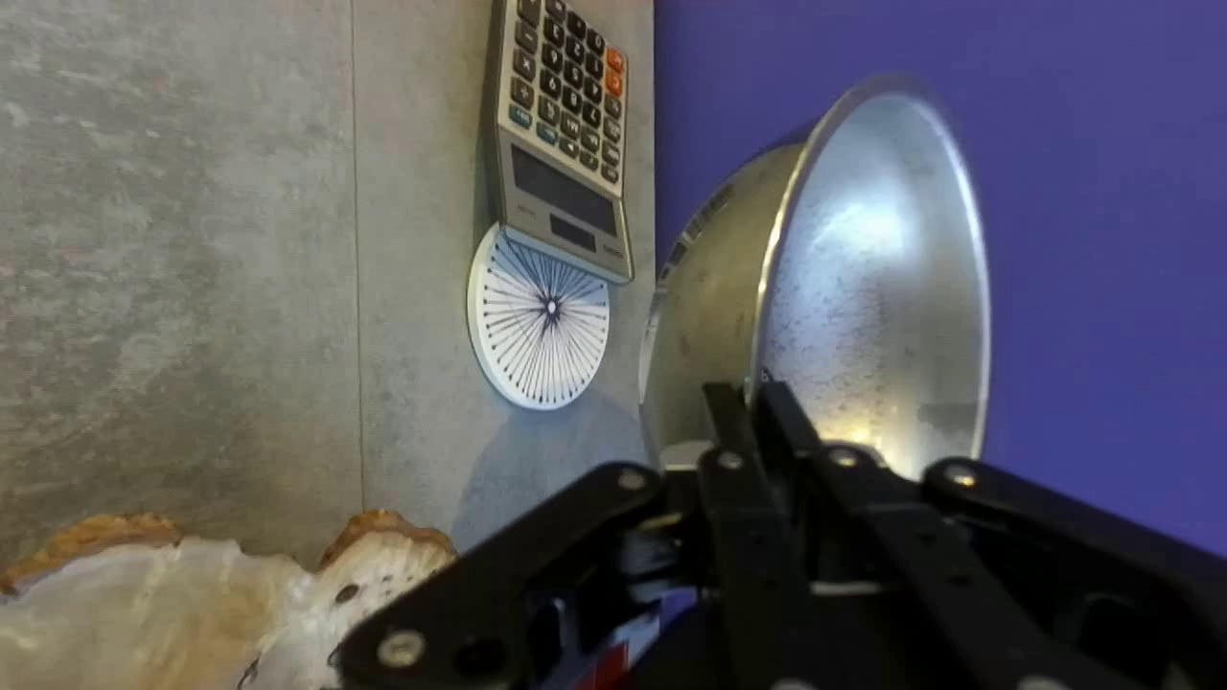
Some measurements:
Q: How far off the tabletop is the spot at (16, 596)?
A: 1.8 centimetres
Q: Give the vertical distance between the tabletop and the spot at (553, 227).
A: 2.6 centimetres
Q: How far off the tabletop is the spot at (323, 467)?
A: 0.0 centimetres
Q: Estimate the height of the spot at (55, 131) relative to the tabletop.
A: 0.0 centimetres
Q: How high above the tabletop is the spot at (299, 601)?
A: 3.8 centimetres
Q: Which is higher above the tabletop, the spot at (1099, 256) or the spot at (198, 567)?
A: the spot at (1099, 256)
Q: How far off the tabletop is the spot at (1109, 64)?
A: 24.3 centimetres
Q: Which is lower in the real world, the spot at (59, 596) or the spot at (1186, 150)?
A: the spot at (59, 596)
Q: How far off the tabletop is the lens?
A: 23.3 centimetres
